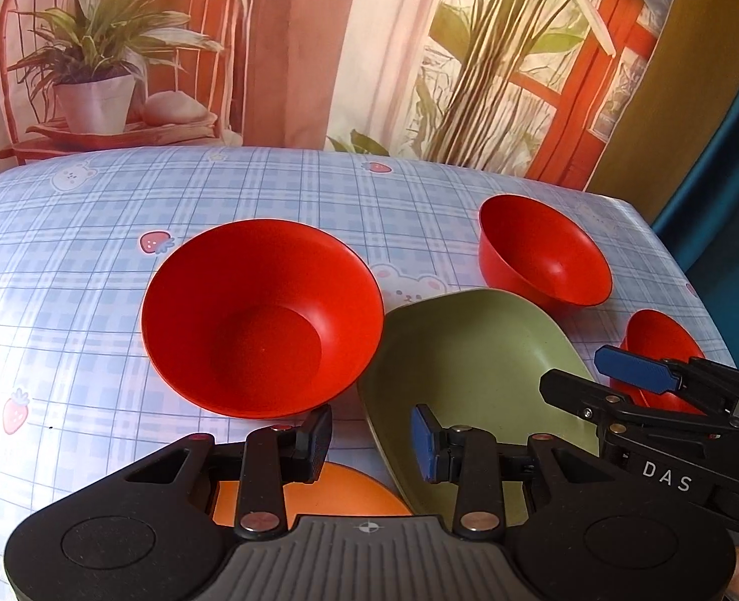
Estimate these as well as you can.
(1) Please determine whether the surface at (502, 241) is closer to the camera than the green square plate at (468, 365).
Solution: No.
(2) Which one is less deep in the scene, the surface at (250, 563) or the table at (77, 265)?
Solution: The surface at (250, 563).
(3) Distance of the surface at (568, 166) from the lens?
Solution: 0.439 meters.
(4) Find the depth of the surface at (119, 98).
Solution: 0.331 meters.
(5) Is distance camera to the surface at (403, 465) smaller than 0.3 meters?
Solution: Yes.
